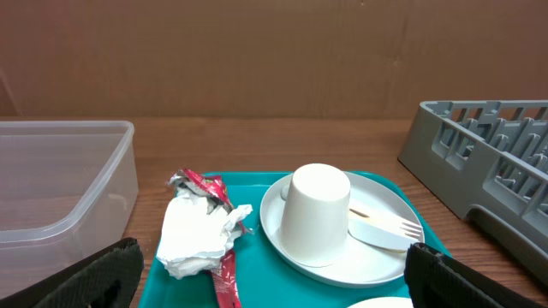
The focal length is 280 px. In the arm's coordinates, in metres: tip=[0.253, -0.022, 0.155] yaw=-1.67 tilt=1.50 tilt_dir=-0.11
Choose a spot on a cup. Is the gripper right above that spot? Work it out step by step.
Cup: pixel (316, 212)
Going straight down, the gripper lands: below the picture
Gap right in the picture ≈ 0.045 m
Gap up in the picture ≈ 0.127 m
Picture right, in the arm's axes = (cos(yaw), sin(yaw)) = (cos(-1.67), sin(-1.67)) = (-0.099, -0.995)
Picture up, in the arm's axes = (-sin(yaw), cos(yaw)) = (0.995, -0.099)
Move = gap right × picture right + gap up × picture up = 0.045 × (-0.099, -0.995) + 0.127 × (0.995, -0.099) = (0.122, -0.057) m
Target = tip + move = (0.253, -0.022) + (0.122, -0.057) = (0.375, -0.079) m
Distance to move = √(0.122² + (-0.057)²) = 0.135 m
Lined up (within 0.02 m)? 0.135 ≥ 0.02, so no
